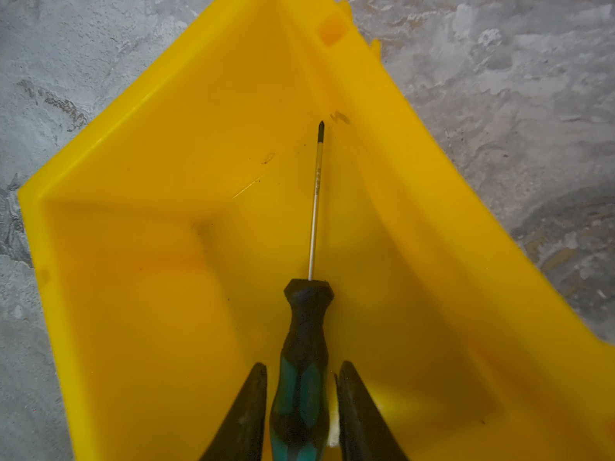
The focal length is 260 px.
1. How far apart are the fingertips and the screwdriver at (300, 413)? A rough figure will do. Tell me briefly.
The gap from the gripper tips to the screwdriver at (300, 413) is around 1 cm.
